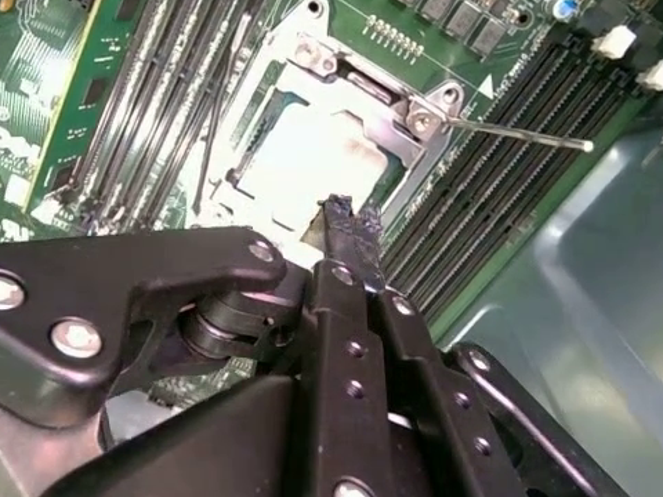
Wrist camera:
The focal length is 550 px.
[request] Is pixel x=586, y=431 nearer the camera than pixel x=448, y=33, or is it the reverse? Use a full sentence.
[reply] In this photo, of pixel x=586, y=431 and pixel x=448, y=33, the one closer to the camera is pixel x=586, y=431.
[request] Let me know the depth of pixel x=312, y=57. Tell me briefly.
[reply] The z-distance from the camera to pixel x=312, y=57 is 18.7 centimeters.
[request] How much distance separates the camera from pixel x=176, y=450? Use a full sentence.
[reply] Seen from the camera, pixel x=176, y=450 lies at a depth of 6.5 centimeters.
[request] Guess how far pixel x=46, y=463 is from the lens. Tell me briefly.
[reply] Pixel x=46, y=463 has a depth from the camera of 6.3 centimeters.
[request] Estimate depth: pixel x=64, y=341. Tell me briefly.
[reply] Pixel x=64, y=341 has a depth from the camera of 6.7 centimeters.
